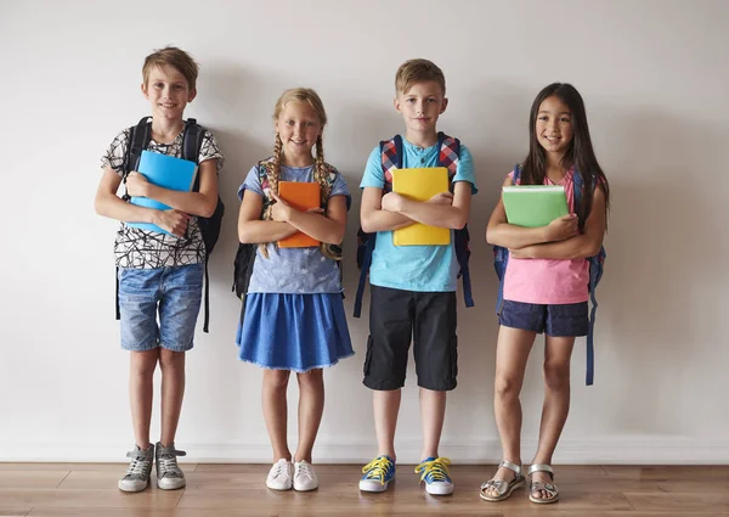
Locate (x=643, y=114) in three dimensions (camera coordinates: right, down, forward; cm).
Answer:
(98, -50, 256)

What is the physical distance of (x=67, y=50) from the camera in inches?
99.0

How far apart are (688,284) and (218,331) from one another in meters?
1.68

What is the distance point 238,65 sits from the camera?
2.53 m

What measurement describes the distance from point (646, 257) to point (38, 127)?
86.0 inches

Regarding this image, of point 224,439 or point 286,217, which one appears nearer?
point 286,217

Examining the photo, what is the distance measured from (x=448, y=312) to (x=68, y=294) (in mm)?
1337

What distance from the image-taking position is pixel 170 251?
2314mm

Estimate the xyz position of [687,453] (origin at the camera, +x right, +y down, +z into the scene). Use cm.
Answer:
(115, 70, 262)

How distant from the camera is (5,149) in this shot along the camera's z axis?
2549 mm

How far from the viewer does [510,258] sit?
232cm

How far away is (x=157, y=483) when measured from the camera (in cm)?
239

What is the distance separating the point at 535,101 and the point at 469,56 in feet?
1.13

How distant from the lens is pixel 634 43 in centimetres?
254

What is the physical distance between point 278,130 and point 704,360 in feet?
5.60

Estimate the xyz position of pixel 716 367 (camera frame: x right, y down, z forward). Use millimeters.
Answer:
(1262, 392, 2631)

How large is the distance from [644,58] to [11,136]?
7.26 feet

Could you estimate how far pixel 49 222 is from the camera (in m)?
2.57

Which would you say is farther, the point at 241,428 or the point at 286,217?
the point at 241,428

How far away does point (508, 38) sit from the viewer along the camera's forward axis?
253cm
